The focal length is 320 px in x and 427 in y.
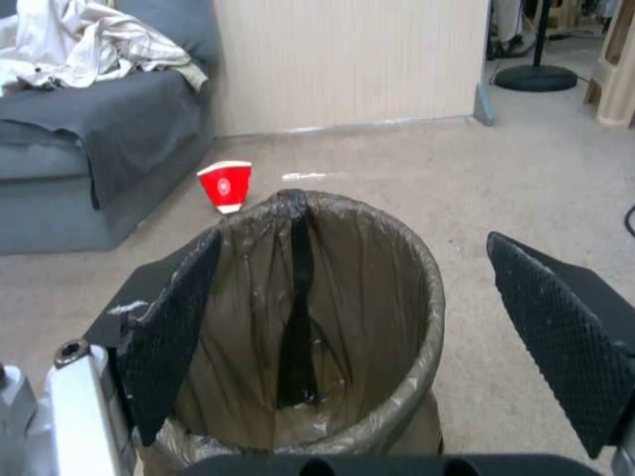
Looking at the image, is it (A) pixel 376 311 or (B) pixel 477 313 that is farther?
(B) pixel 477 313

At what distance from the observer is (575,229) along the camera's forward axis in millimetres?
732

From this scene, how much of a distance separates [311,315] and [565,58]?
2576 millimetres

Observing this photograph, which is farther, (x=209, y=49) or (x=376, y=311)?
(x=209, y=49)

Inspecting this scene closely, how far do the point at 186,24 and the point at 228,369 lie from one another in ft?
3.86

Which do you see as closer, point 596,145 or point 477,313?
point 477,313

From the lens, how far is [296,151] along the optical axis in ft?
4.24

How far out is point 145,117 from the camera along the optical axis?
35.76 inches

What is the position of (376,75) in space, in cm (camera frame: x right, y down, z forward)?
(25.1, -52.9, 138.7)

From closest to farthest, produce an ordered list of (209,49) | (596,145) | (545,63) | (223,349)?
(223,349)
(596,145)
(209,49)
(545,63)

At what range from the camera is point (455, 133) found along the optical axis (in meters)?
1.29

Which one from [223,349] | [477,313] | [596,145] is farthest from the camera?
[596,145]

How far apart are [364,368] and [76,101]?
857 mm

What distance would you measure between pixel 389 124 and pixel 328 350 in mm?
1165

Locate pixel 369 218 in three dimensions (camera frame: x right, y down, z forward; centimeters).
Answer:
(5.4, -1.7, 34.0)

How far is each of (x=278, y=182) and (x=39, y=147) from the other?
0.62 m

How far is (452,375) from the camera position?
0.49 m

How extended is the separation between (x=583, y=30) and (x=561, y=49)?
2.819ft

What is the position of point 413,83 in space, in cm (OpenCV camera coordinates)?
(40.8, -50.5, 139.5)

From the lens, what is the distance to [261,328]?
383 mm

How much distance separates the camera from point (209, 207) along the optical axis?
3.287 ft

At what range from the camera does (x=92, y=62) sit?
100.5 cm

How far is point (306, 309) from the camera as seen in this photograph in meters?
0.40
